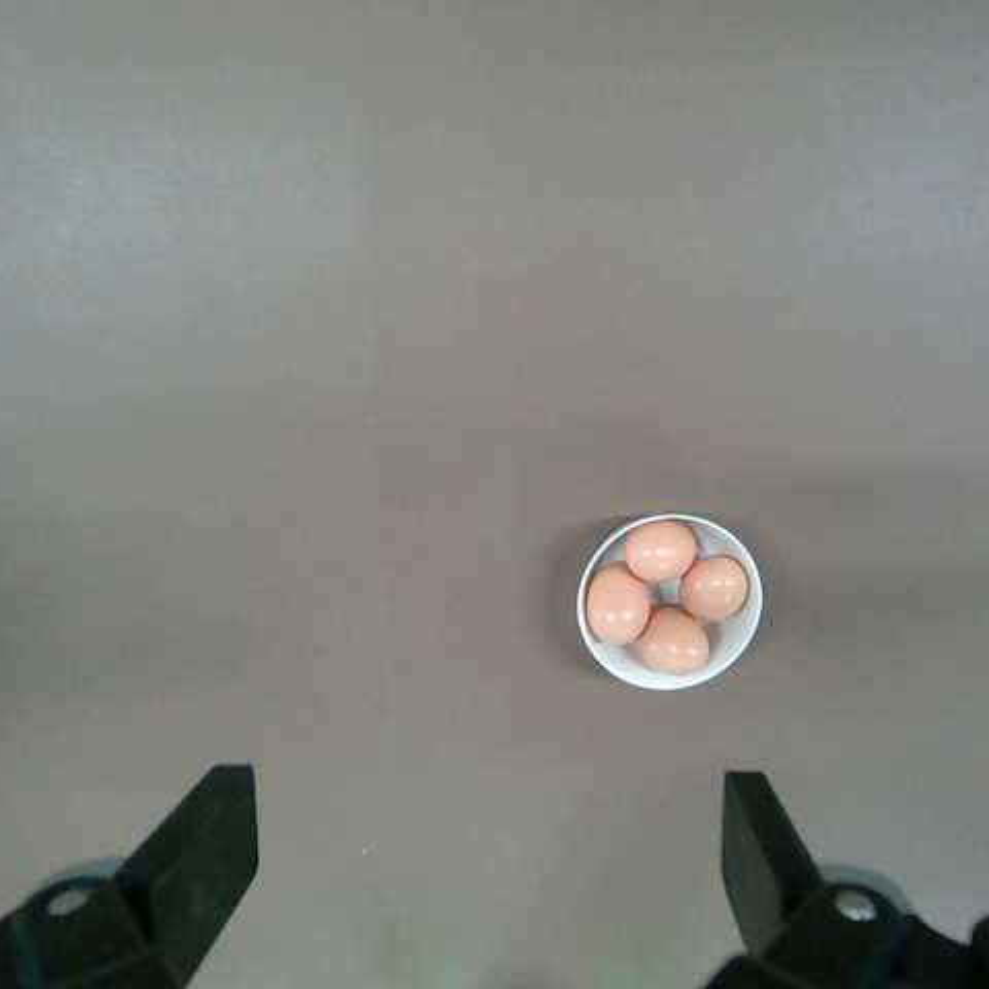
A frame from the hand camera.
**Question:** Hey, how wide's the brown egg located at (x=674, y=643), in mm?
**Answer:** 44 millimetres

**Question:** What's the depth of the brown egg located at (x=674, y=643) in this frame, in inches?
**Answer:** 19.9 inches

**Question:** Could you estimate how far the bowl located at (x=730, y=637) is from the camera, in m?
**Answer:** 0.523 metres

